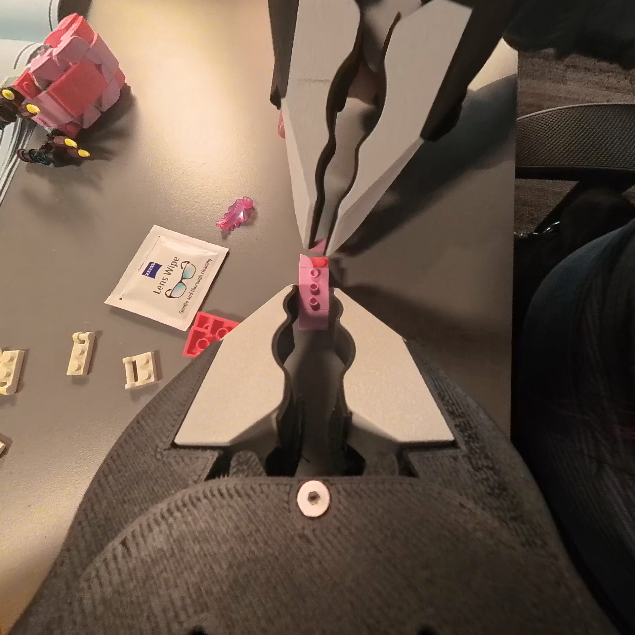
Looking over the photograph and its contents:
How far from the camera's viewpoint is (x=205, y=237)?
6.49 inches

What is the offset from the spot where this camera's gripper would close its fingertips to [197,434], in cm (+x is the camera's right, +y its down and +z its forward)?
(-3.0, 4.4, -8.7)

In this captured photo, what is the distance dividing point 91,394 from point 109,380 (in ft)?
0.03

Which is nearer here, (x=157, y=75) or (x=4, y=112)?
(x=4, y=112)

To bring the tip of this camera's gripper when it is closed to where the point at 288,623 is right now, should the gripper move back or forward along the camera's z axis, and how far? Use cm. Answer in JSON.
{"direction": "back", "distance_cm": 11.5}

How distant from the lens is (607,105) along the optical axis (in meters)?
0.29

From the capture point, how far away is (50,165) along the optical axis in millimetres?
177

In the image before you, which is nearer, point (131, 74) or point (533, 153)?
point (131, 74)

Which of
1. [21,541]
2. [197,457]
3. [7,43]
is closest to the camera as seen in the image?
[197,457]

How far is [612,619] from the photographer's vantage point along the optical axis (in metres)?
0.18

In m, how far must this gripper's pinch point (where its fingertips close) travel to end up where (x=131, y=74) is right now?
0.23

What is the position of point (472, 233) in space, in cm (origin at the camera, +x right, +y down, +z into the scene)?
(9.8, -5.3, 16.9)

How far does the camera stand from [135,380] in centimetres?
13.9

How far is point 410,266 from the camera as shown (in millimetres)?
162

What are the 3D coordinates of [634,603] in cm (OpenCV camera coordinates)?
(17.4, 15.7, 14.6)

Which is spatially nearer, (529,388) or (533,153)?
(529,388)

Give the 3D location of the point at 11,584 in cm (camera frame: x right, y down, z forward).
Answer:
(-13.2, 11.5, 11.5)

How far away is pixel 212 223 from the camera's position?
6.60 inches

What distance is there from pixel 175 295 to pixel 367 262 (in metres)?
0.11

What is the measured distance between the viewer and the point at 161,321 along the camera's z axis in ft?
0.48

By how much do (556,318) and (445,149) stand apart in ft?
0.50

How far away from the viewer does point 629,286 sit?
0.17 meters

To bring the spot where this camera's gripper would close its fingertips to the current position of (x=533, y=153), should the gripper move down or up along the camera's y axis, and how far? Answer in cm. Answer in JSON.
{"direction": "up", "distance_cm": 15.5}

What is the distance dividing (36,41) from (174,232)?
208mm

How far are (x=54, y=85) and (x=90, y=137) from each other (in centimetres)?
3.0

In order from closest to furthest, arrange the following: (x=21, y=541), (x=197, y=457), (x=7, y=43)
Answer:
1. (x=197, y=457)
2. (x=21, y=541)
3. (x=7, y=43)

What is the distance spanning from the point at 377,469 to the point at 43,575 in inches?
6.47
